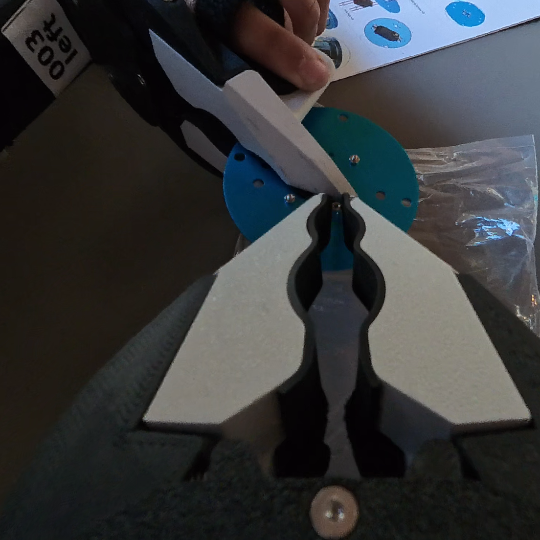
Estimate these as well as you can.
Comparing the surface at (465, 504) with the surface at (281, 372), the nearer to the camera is the surface at (465, 504).
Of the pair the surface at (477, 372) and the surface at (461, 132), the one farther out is the surface at (461, 132).
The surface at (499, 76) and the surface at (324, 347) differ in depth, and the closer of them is the surface at (324, 347).
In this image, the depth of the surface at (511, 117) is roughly 0.258m.
